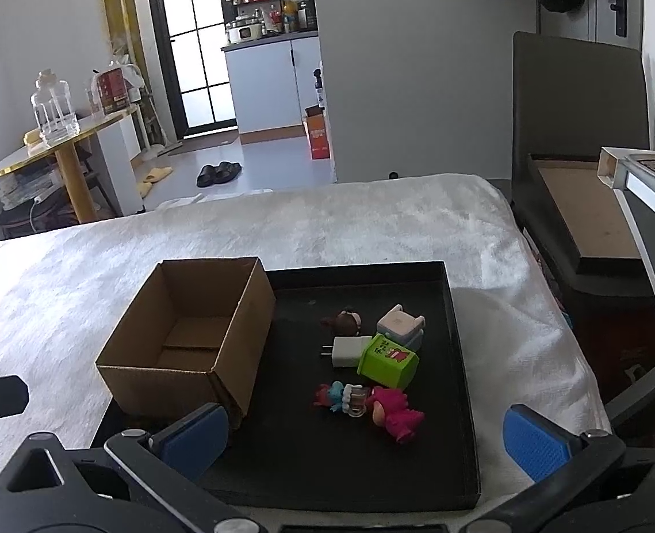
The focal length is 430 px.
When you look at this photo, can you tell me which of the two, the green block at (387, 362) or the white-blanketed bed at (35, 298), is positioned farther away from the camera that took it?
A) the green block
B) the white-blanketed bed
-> B) the white-blanketed bed
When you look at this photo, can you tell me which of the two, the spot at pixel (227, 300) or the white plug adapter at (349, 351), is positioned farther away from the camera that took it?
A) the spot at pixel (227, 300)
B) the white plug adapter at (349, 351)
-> A) the spot at pixel (227, 300)
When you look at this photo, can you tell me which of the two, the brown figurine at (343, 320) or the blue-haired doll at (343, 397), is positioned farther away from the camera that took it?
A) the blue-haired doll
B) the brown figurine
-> B) the brown figurine
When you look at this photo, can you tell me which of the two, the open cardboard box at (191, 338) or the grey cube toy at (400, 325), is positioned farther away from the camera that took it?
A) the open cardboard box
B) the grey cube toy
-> A) the open cardboard box
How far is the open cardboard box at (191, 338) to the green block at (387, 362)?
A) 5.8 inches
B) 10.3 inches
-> B) 10.3 inches
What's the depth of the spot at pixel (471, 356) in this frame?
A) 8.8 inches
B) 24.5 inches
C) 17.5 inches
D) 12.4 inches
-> C) 17.5 inches
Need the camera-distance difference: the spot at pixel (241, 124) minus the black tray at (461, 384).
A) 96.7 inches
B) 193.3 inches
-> A) 96.7 inches
